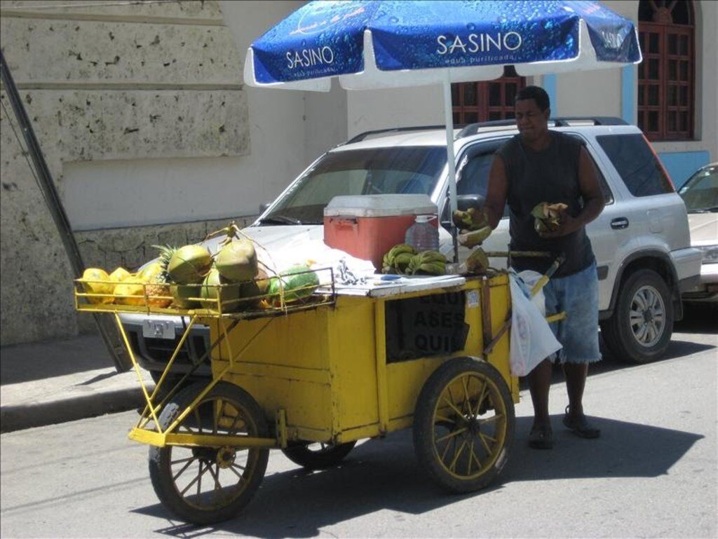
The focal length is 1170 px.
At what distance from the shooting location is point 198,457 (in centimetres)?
546

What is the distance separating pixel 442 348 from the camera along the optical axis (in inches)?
231

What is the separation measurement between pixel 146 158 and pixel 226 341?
644 cm

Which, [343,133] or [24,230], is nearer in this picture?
[24,230]

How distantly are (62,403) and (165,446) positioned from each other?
361 cm

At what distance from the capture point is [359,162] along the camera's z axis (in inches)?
325

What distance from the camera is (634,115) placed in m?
16.6

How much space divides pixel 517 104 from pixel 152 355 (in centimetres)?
287

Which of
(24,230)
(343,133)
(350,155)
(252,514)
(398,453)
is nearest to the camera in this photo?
(252,514)

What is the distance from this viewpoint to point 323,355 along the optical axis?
538 cm

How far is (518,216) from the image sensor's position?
260 inches

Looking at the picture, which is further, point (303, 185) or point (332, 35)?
point (303, 185)

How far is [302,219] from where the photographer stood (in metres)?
8.02

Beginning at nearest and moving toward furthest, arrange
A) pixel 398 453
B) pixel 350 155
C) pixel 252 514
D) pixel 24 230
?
pixel 252 514, pixel 398 453, pixel 350 155, pixel 24 230

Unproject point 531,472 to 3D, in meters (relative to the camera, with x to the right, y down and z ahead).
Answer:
(0.92, 1.09, 6.26)

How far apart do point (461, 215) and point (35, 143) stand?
4502 millimetres

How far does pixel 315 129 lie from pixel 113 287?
25.6ft

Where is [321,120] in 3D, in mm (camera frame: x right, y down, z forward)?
(-418, -1656, 13000)

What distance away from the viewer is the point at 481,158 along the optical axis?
812cm

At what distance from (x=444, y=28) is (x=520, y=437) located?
96.9 inches

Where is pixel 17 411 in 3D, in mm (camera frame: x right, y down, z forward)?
(-2457, 1018, 8391)

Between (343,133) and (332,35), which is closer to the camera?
(332,35)

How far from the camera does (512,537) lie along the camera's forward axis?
5270 millimetres
